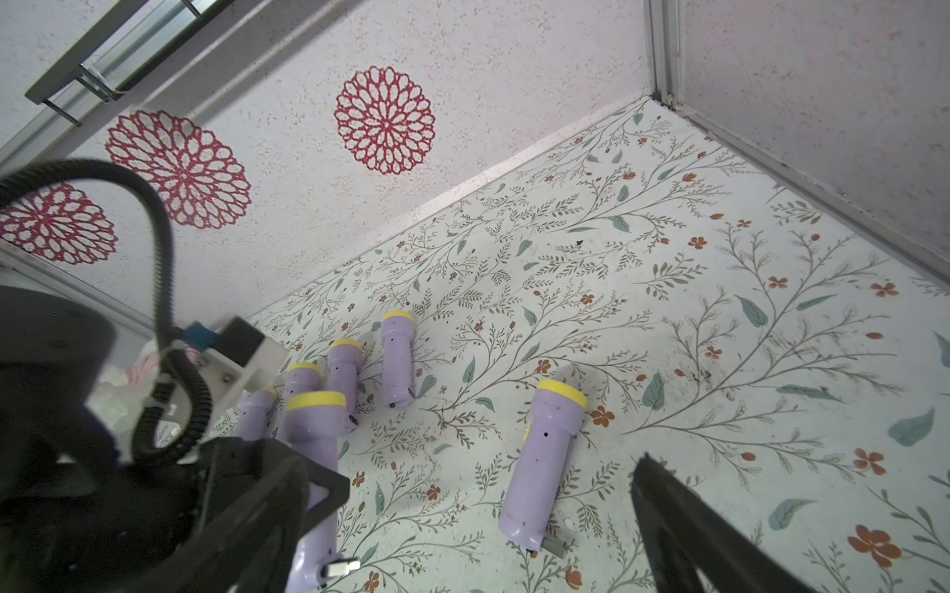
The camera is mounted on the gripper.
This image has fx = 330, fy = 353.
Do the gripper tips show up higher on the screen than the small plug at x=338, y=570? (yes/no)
Yes.
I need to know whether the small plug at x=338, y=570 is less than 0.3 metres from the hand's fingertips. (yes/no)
Yes.
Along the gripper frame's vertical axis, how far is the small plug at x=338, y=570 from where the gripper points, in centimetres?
19.0 centimetres down.
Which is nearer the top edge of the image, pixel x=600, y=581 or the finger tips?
The finger tips.
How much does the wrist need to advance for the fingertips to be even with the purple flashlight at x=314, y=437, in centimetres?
Around 11.9 centimetres.
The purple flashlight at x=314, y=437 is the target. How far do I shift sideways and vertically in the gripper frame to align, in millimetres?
123 millimetres left, then 121 millimetres down.
